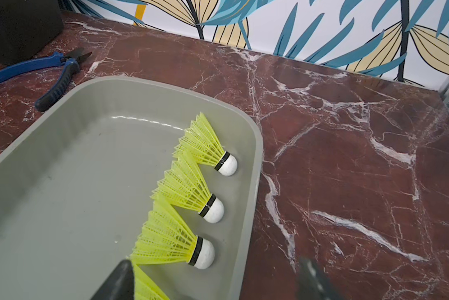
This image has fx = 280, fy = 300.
Current distance from fingertips to the small neon yellow-green plastic shuttlecock near 167,242? Reply in plain English.
Around 18.3 cm to the small neon yellow-green plastic shuttlecock near 167,242.
